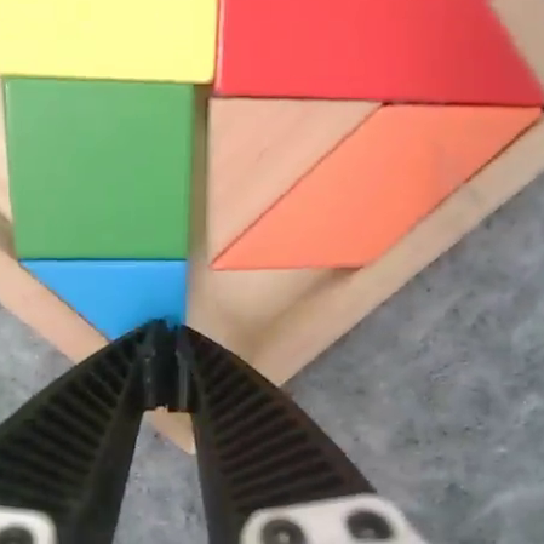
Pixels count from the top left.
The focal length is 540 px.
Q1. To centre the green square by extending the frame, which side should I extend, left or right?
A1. left

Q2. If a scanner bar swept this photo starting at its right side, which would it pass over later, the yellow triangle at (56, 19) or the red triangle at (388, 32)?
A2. the yellow triangle

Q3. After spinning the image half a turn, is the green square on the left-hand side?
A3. no

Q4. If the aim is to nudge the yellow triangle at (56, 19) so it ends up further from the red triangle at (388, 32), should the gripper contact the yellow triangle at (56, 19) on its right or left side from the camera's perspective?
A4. right

